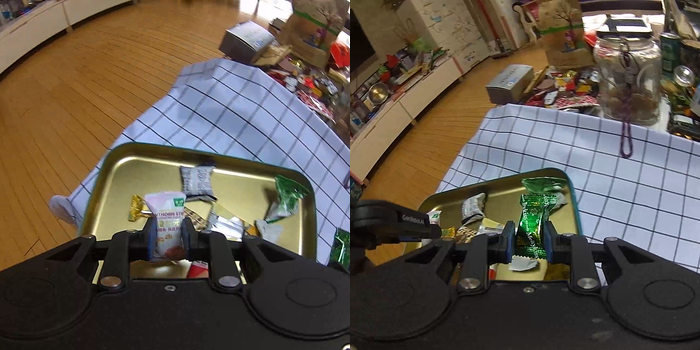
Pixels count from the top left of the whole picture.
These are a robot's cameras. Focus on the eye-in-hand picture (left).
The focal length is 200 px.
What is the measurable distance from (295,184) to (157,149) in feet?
0.67

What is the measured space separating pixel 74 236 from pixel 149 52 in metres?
0.94

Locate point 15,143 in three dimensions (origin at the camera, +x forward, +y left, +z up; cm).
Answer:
(68.0, 70.9, 14.1)

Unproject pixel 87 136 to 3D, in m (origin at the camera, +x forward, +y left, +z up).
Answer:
(0.686, 0.322, 0.142)

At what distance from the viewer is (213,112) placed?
1.019ft

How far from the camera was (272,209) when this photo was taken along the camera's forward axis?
9.88 inches

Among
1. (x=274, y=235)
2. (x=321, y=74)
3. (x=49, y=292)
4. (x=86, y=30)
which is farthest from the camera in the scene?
(x=86, y=30)

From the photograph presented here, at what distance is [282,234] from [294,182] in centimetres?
7.7

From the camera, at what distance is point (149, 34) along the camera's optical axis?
1.02 meters

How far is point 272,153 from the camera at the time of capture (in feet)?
0.94

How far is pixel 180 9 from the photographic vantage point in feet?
4.16

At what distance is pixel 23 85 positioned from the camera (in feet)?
2.82

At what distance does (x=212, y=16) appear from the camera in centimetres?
120.2

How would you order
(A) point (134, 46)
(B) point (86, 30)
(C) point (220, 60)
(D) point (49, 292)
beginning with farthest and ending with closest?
(B) point (86, 30)
(A) point (134, 46)
(C) point (220, 60)
(D) point (49, 292)

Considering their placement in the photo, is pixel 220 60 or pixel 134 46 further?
pixel 134 46

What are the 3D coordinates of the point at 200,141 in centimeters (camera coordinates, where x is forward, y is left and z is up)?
(31.2, -3.9, 5.3)

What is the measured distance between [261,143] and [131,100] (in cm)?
61.5

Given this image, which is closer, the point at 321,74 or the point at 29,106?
the point at 321,74

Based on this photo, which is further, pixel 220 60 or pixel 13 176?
pixel 13 176

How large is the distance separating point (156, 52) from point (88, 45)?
0.49m

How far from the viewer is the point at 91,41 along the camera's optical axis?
102.1 cm

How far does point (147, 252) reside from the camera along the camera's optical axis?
0.10m

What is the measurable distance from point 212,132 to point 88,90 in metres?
0.73
